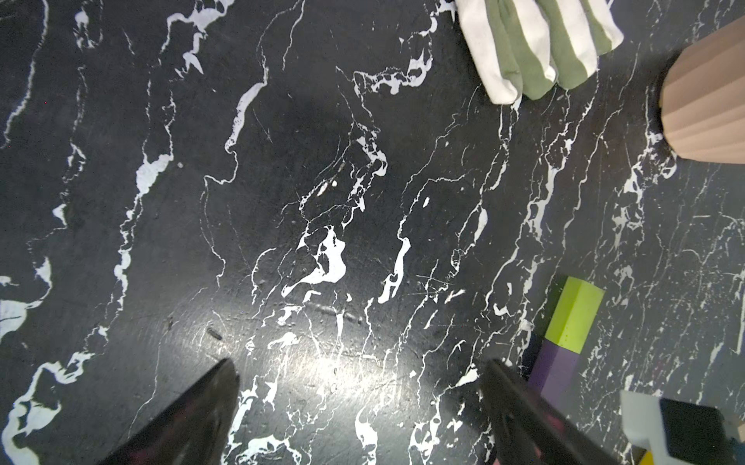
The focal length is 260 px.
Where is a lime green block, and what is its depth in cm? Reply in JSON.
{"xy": [578, 305], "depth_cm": 23.6}
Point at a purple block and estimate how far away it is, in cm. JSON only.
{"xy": [552, 373], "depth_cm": 23.6}
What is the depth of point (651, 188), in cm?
26.5
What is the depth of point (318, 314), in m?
0.196
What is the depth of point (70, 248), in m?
0.157
